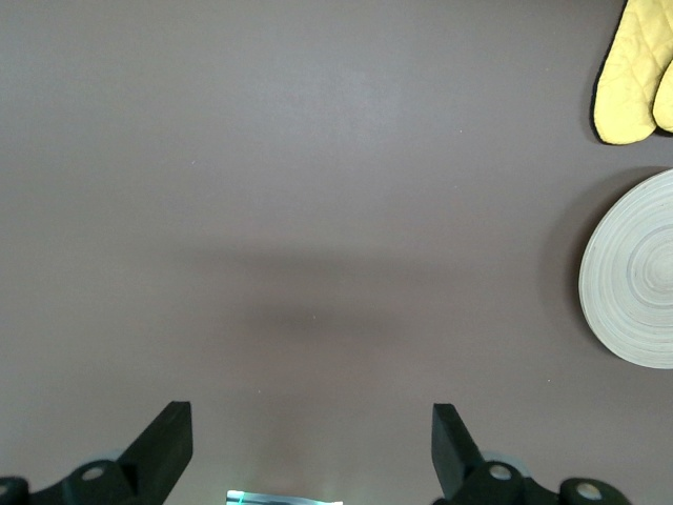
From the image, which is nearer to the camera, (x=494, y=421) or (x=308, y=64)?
(x=308, y=64)

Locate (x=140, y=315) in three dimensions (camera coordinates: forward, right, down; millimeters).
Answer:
(613, -302, 88)

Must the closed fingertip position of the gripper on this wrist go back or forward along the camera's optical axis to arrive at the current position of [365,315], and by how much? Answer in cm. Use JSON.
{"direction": "forward", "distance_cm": 45.2}

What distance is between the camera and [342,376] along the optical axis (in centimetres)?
63.9

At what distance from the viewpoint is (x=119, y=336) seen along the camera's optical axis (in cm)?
62.1

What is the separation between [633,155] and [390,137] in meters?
0.345

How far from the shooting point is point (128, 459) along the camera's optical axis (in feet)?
0.377

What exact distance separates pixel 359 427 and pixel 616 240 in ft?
1.563

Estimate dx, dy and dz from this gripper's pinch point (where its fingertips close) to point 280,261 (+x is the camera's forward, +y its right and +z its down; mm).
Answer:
(432, -77, -56)

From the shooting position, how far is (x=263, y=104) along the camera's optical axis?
0.549m

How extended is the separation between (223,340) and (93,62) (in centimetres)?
42.3

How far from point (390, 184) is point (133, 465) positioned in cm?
50.5

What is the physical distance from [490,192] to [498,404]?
0.341 metres

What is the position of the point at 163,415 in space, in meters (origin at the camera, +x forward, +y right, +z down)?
(0.135, -0.059, 0.053)

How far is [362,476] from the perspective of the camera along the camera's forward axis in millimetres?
680

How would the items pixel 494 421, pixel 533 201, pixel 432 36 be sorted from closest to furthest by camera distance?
1. pixel 432 36
2. pixel 533 201
3. pixel 494 421

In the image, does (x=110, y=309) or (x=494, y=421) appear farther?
(x=494, y=421)

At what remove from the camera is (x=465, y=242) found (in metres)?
0.595

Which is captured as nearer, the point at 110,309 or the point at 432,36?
the point at 432,36

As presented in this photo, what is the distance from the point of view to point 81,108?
21.57 inches

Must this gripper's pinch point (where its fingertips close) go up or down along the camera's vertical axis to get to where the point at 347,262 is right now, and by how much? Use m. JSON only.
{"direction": "up", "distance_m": 0.054}

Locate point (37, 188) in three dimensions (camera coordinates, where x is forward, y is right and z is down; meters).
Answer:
(0.571, -0.428, -0.096)

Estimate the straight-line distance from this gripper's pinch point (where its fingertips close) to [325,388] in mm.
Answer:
501

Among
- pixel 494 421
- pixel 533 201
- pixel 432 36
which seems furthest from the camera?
pixel 494 421

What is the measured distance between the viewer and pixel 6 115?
0.549 metres

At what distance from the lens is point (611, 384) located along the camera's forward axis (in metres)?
0.648

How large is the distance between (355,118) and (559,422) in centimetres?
58.1
